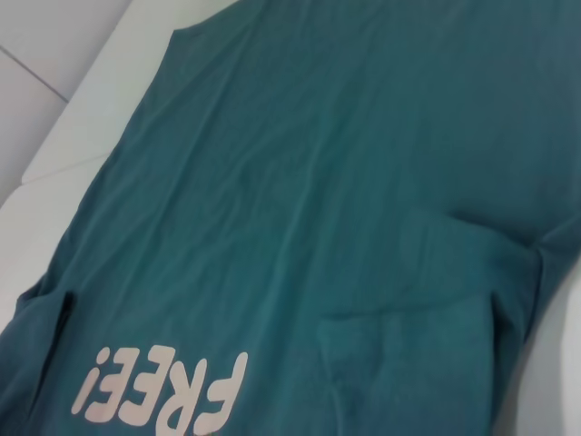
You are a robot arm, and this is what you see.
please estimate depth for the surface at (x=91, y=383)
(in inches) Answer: Around 16.7 in.
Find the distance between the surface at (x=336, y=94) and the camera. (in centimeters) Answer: The camera is 42.8 cm from the surface at (x=336, y=94).
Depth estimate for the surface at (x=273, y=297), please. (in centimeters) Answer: Approximately 34.4 cm.
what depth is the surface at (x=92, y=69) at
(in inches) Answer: Depth: 38.9 in.
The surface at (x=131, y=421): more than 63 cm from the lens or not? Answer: No.
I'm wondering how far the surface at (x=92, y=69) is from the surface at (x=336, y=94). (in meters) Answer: It comes to 0.705 m.
